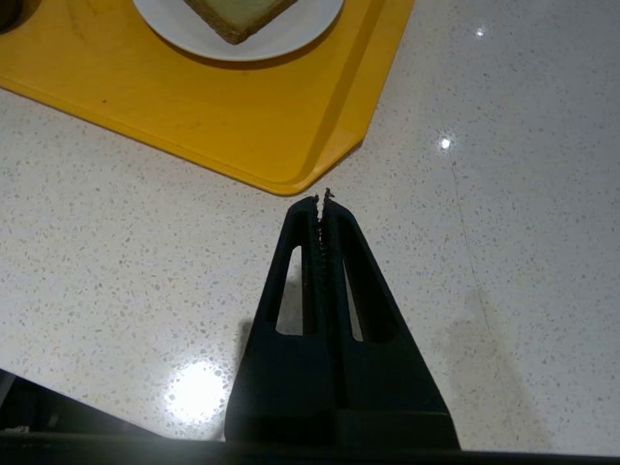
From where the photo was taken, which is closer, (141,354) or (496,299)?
(141,354)

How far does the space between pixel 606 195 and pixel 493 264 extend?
0.127 m

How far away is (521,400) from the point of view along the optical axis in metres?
0.323

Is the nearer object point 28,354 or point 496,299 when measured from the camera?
point 28,354

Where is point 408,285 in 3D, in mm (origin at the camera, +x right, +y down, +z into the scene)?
(76, 41, 331)

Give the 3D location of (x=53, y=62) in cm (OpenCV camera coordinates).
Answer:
(-22.1, -14.6, 33.8)

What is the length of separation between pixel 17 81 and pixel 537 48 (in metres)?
0.466

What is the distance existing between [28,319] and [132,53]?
234mm

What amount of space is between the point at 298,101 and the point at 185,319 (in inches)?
7.88

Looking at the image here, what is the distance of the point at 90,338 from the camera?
0.951 feet

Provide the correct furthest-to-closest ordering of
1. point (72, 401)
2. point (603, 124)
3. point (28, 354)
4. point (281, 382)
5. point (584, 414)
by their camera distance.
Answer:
point (603, 124) > point (584, 414) > point (72, 401) > point (28, 354) > point (281, 382)

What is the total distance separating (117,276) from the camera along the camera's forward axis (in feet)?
0.993

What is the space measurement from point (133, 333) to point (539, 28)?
1.488 ft

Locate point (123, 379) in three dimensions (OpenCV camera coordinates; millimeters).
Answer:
(-134, 106, 287)

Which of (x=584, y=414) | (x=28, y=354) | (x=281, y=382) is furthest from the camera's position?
(x=584, y=414)

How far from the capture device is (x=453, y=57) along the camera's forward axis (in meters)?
0.389

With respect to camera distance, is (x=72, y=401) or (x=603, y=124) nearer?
(x=72, y=401)

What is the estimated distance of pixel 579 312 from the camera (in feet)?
1.140

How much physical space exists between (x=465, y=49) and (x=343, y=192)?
186 millimetres

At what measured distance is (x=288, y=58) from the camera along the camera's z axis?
360 millimetres

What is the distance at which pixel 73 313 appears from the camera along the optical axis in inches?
11.50

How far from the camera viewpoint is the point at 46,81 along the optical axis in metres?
0.333

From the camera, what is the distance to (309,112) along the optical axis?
350mm
